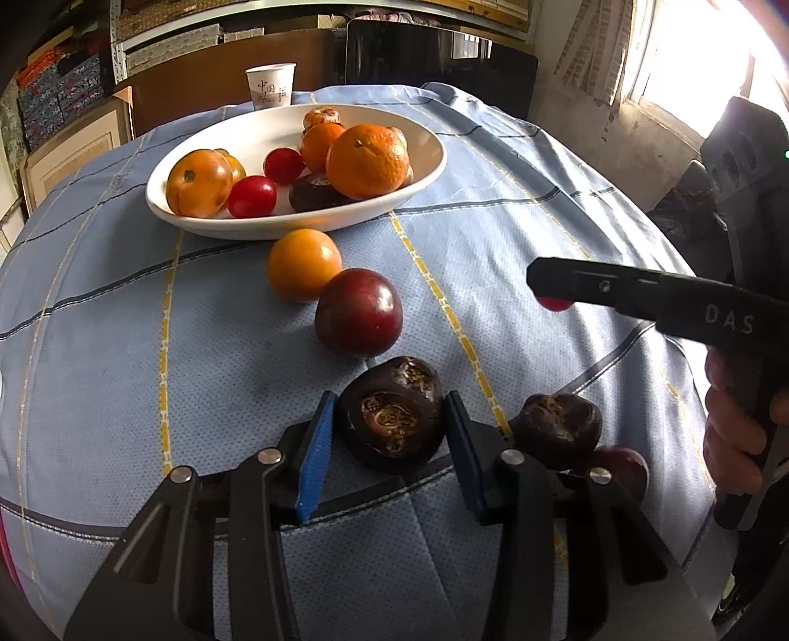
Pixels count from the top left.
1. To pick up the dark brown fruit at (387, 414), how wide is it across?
That'd be about 4.2 cm.
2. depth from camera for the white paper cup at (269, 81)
Its depth is about 29.0 cm.
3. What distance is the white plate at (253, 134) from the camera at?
About 26.3 cm.
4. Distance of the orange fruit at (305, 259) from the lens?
Somewhere near 13.5 cm.
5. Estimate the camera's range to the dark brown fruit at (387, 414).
The dark brown fruit at (387, 414) sits about 10.9 cm away.
